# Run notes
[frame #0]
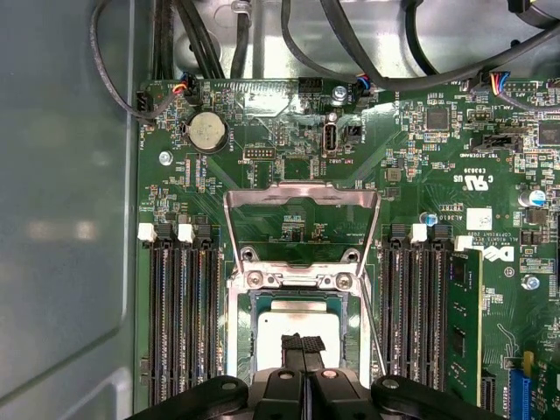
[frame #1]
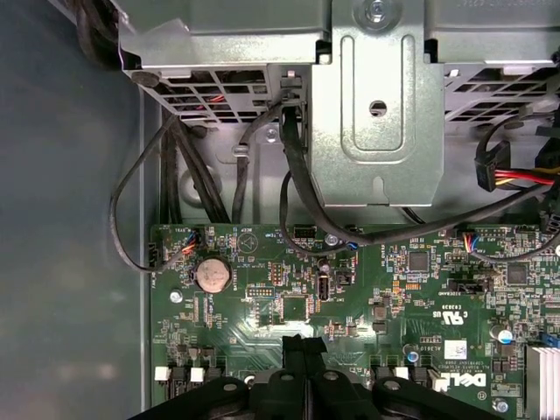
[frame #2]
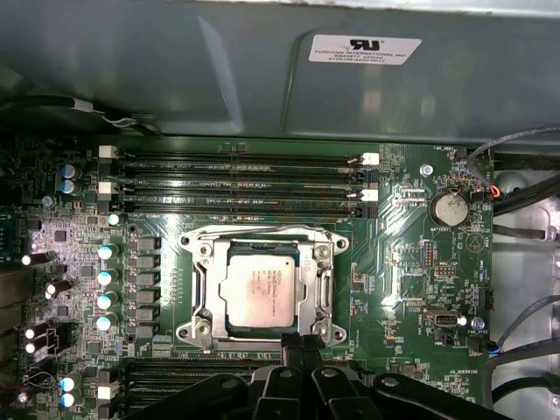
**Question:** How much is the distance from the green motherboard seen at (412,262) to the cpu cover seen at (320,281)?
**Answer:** Best guess: 59mm.

